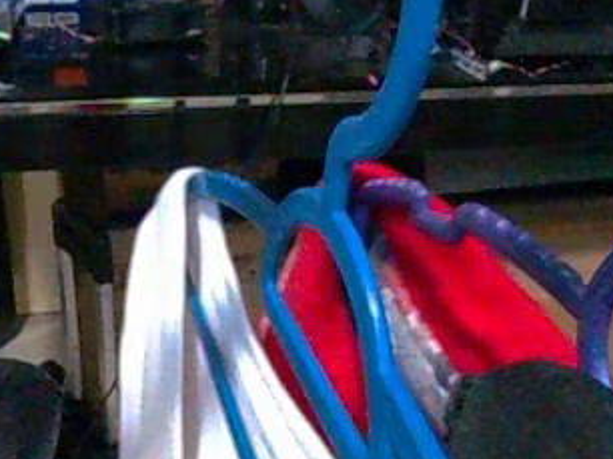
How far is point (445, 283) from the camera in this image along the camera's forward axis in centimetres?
19.8

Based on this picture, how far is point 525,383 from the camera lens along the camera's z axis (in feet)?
0.30

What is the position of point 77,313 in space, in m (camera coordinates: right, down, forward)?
(-0.352, 0.129, 1.196)

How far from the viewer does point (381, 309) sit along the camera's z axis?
0.511 ft

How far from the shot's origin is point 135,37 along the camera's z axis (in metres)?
0.94

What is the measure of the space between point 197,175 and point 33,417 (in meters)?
0.17

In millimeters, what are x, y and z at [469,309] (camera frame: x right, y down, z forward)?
(37, 19, 194)

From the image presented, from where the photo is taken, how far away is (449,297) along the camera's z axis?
196 mm

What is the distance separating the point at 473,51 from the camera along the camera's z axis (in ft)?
2.95

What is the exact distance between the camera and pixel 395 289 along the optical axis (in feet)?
0.67

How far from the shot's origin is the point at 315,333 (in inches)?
7.45

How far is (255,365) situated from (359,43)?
0.79 m

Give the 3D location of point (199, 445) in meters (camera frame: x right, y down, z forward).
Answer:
(-0.028, 0.057, 0.207)

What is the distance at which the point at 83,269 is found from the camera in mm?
1133

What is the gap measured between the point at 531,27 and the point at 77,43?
0.50 meters

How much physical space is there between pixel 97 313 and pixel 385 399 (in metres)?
1.04
